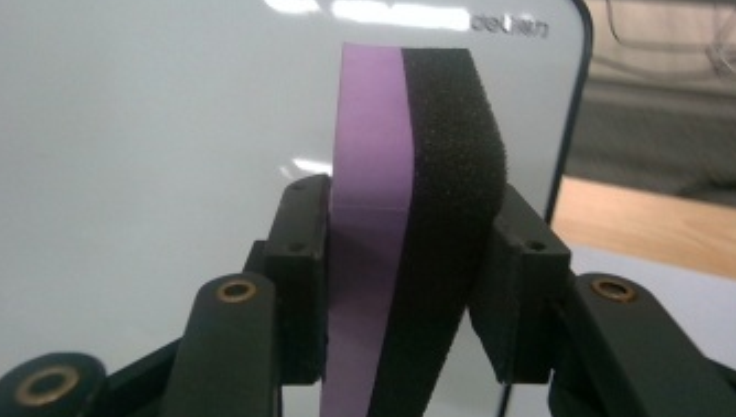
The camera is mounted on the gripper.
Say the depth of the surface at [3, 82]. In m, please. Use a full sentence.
From the lens, the surface at [3, 82] is about 0.288 metres away.

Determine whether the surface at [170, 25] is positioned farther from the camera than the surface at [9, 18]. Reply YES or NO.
NO.

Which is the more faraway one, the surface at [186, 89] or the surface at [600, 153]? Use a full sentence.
Of the surface at [186, 89] and the surface at [600, 153], the one sitting further away is the surface at [600, 153].

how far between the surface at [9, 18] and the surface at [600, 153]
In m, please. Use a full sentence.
The vector from the surface at [9, 18] to the surface at [600, 153] has a length of 1.502 metres.

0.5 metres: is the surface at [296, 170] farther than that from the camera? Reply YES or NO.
NO.

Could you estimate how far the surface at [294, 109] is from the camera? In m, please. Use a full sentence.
The surface at [294, 109] has a depth from the camera of 0.224 metres.

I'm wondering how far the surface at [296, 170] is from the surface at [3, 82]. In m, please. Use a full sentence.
The direct distance between the surface at [3, 82] and the surface at [296, 170] works out to 0.213 metres.

